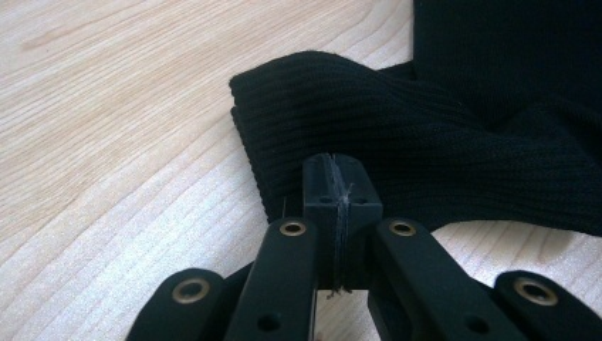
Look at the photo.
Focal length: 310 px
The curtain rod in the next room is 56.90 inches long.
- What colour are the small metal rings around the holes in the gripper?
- Brassy gold
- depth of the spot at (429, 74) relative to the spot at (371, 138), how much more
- 1 inch
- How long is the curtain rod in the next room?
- 56.90 inches
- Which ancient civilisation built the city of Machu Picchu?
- The Inca civilisation built Machu Picchu.
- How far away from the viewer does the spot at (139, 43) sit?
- 6 inches
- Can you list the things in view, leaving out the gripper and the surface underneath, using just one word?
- Cloth
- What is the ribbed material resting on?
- The ribbed material is resting on a light wooden surface.
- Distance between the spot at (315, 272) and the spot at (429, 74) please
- 4 inches
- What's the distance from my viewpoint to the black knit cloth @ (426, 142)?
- 4 inches
